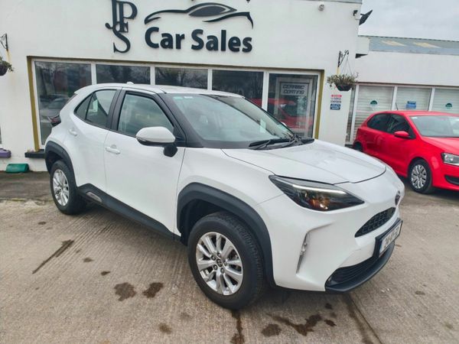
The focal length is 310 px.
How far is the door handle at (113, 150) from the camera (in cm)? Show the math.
Edge pixels: (105, 147), (120, 152)
Real size ≈ 14.8 cm
Size in pixels = √((120 - 105)² + (152 - 147)²) = 16 px
Distance from the camera = focal length × real size / size in pixels = 310 × 14.8 / 16 = 286.8 cm
